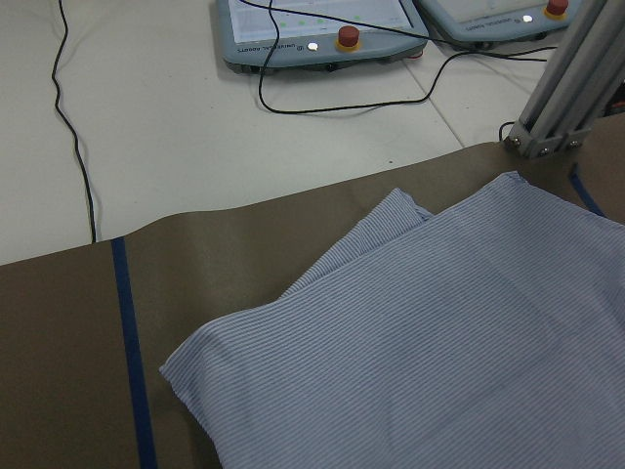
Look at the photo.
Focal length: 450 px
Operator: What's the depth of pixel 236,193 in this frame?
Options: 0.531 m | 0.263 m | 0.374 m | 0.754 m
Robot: 0.531 m
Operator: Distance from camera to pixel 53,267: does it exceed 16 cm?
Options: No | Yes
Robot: Yes
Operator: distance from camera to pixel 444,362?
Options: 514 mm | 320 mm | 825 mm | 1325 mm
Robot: 320 mm
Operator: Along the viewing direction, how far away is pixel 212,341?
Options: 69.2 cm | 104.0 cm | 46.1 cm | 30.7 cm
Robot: 30.7 cm
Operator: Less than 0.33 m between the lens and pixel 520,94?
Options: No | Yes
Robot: No
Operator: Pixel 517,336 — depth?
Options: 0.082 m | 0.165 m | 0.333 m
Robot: 0.333 m
